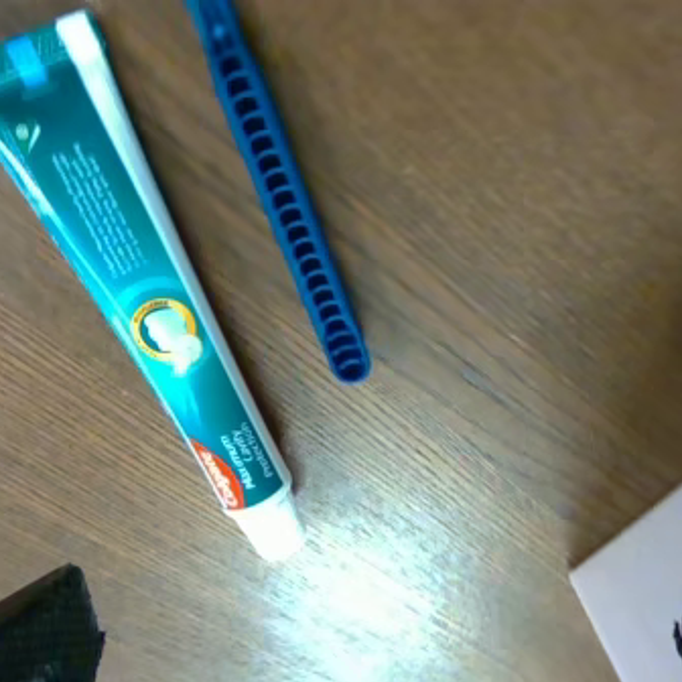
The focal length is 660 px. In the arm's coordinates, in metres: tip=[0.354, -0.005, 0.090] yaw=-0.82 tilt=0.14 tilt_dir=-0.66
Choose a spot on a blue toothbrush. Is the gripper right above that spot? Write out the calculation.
Blue toothbrush: at (238, 78)
Where the gripper would land: (347, 346)
Offset right in the image: about -0.024 m
Offset up in the image: about 0.067 m
Image right, in the arm's axes = (cos(yaw), sin(yaw)) = (cos(-0.82), sin(-0.82)) = (0.682, -0.731)
Image up, in the arm's axes = (-sin(yaw), cos(yaw)) = (0.731, 0.682)
Move = offset right * image right + offset up * image up = -0.024 * (0.682, -0.731) + 0.067 * (0.731, 0.682) = (0.033, 0.063) m
Target = tip + move = (0.354, -0.005) + (0.033, 0.063) = (0.387, 0.058) m
Distance to move = sqrt(0.033^2 + 0.063^2) = 0.071 m
Lined up (within 0.02 m)? 0.071 >= 0.02, so no
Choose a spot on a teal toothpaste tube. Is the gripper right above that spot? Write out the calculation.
Teal toothpaste tube: at (31, 88)
Where the gripper would land: (347, 346)
Offset right in the image: about -0.068 m
Offset up in the image: about 0.065 m
Image right, in the arm's axes = (cos(yaw), sin(yaw)) = (cos(-0.82), sin(-0.82)) = (0.682, -0.731)
Image up, in the arm's axes = (-sin(yaw), cos(yaw)) = (0.731, 0.682)
Move = offset right * image right + offset up * image up = -0.068 * (0.682, -0.731) + 0.065 * (0.731, 0.682) = (0.001, 0.094) m
Target = tip + move = (0.354, -0.005) + (0.001, 0.094) = (0.355, 0.089) m
Distance to move = sqrt(0.001^2 + 0.094^2) = 0.094 m
Lined up (within 0.02 m)? 0.094 >= 0.02, so no
